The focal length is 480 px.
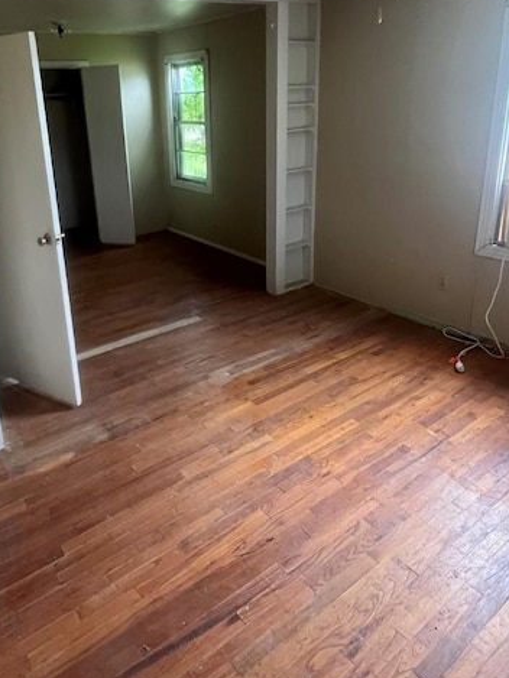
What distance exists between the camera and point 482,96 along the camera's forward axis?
2.92 meters

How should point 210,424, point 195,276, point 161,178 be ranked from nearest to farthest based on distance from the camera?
point 210,424 → point 195,276 → point 161,178

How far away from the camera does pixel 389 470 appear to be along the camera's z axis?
8.07 feet

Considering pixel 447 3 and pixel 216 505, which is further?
pixel 447 3

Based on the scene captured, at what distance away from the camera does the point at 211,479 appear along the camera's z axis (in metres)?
2.37

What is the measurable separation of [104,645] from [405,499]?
1.30 meters

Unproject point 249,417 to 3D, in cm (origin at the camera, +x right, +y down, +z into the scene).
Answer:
(-5, 39, 276)

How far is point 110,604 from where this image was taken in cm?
184

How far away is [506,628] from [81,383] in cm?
229

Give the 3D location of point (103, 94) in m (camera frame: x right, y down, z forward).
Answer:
(-1.70, -2.76, 4.83)

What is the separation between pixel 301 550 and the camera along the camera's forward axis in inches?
81.6

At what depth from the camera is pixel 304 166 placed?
3988 mm

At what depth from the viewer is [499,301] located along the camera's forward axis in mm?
3339

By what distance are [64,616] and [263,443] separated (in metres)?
1.14

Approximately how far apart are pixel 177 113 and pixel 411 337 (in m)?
3.72

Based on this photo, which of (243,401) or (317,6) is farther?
(317,6)

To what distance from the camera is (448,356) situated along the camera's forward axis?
133 inches

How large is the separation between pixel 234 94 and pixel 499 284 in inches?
115

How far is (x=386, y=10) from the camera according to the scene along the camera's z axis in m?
3.12

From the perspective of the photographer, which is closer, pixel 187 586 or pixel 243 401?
pixel 187 586

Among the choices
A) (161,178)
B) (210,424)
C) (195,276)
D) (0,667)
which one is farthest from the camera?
(161,178)

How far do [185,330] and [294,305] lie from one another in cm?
95

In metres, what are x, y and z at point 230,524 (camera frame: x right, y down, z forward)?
(-0.12, 0.72, 2.16)
